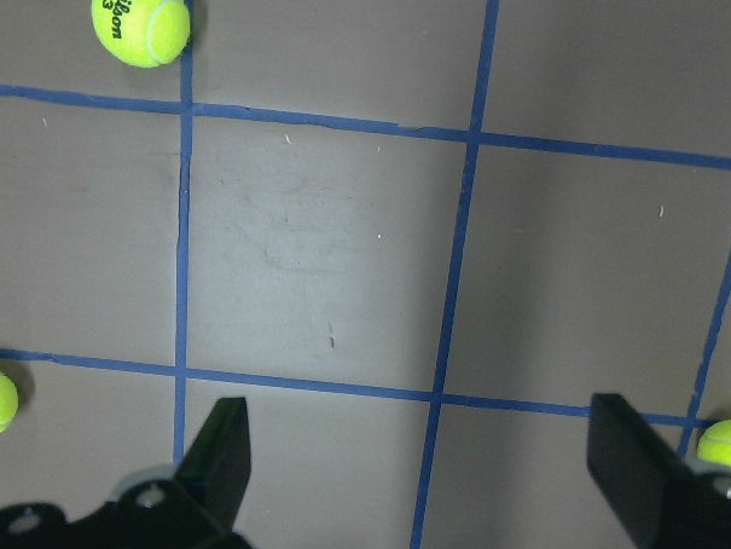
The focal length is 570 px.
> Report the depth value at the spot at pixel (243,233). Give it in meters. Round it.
0.49 meters.
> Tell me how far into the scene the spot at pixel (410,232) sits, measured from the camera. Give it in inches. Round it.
19 inches.
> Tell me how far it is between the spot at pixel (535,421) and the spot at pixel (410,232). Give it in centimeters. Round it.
21 centimeters.
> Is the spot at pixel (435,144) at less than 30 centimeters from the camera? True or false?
False.
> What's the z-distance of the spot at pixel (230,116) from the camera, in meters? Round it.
0.46 meters.
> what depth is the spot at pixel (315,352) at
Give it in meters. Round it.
0.51 meters.
